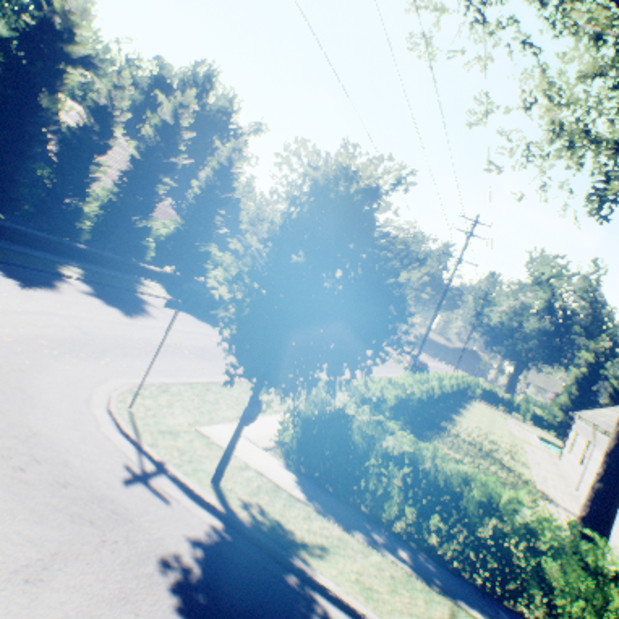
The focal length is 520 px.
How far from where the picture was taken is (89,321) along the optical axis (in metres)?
15.9

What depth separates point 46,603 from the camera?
5507 millimetres

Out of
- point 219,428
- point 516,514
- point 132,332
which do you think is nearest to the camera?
point 516,514

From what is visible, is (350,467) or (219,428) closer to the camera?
(350,467)

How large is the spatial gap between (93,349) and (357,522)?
25.2 ft

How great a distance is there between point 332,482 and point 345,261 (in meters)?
4.79

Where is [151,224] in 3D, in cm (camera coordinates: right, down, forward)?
(-911, -506, 2969)

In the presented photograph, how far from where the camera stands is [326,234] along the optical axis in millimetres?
8856

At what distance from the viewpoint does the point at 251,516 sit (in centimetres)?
888

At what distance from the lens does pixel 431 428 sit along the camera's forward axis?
84.8ft

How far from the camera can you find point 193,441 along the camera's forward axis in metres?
10.6

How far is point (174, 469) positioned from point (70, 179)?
20.0 meters

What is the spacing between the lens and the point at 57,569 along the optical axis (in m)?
5.99

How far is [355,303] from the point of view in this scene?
832 cm

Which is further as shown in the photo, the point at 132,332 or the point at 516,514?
the point at 132,332

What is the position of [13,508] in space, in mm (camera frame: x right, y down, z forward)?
(-3435, 2234, 6556)

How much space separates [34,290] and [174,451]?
9.55 meters

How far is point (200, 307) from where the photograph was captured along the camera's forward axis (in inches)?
412

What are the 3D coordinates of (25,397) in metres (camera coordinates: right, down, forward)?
(-4.83, 1.41, 9.26)

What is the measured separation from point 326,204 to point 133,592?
5.81 m

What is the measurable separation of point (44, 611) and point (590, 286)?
283ft

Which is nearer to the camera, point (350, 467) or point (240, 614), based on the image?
point (240, 614)

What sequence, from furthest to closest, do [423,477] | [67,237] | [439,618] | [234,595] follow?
1. [67,237]
2. [423,477]
3. [439,618]
4. [234,595]
